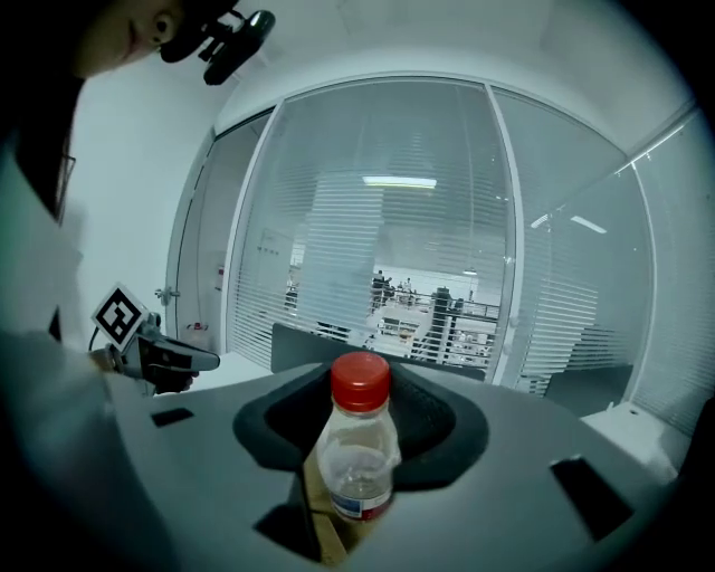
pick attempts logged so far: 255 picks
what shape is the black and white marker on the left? square, tilted like a diamond
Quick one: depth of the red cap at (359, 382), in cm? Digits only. 9.1
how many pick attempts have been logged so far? 255 picks
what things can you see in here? a plastic bottle, a gripper with a black and white marker, glass panels, a door, a railing and part of a person's face.
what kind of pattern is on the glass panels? they have thin horizontal stripes across them.
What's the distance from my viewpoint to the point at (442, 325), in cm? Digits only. 54.8
